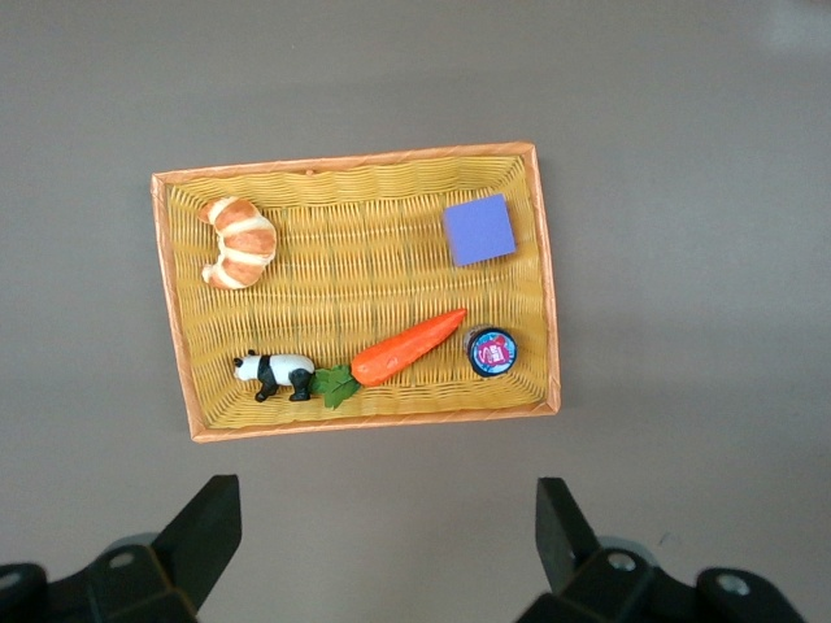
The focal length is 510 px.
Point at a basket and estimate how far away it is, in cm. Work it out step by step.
Position in the image: (361, 269)
Edge pixels: (168, 308), (552, 275)
Size in pixels = sqrt((552 - 168)**2 + (308 - 275)**2) = 385 px
Physical size ~ 39.8 cm
Depth = focal length * physical size / size in pixels = 510 * 39.8 / 385 = 52.7 cm
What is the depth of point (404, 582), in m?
0.60
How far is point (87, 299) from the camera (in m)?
0.58
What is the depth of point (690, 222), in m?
0.57
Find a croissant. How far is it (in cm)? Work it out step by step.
Position in the image: (247, 234)
Edge pixels: (235, 197), (241, 287)
Size in pixels = sqrt((241 - 235)**2 + (287 - 197)**2) = 90 px
Physical size ~ 9.4 cm
Depth = focal length * physical size / size in pixels = 510 * 9.4 / 90 = 53.3 cm
